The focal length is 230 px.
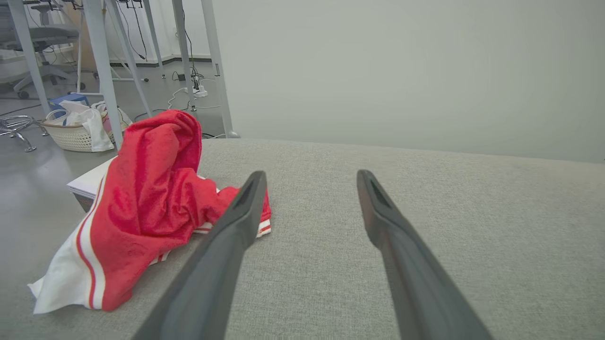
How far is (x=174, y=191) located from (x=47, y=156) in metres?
1.444

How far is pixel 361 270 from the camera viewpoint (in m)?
0.233

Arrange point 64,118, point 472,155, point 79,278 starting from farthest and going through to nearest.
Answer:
point 64,118, point 472,155, point 79,278

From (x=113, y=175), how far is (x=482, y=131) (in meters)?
0.807

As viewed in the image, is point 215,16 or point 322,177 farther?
point 215,16

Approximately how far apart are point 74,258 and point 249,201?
8.41 inches

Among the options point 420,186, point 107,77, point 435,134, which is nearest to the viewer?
point 420,186

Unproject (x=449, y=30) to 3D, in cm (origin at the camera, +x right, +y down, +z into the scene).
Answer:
(33.9, -30.2, 51.5)

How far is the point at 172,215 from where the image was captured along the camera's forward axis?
23.0cm

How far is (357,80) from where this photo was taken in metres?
0.610

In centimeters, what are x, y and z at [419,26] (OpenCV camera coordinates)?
(27.2, -31.3, 52.0)

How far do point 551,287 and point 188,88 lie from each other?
5.727 ft

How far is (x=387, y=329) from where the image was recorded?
192 millimetres

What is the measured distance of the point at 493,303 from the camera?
205mm

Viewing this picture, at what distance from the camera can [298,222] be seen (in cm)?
28.4

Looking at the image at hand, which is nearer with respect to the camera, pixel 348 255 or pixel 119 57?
pixel 348 255

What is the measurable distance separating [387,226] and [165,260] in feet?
0.838

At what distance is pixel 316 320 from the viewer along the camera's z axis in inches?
7.78

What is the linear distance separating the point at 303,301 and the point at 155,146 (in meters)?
0.211

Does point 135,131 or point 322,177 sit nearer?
point 135,131

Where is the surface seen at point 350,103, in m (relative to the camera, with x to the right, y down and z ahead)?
(0.137, -0.166, 0.647)

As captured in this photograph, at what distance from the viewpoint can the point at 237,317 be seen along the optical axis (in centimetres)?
20.0

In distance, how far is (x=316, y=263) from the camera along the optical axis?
0.240 metres
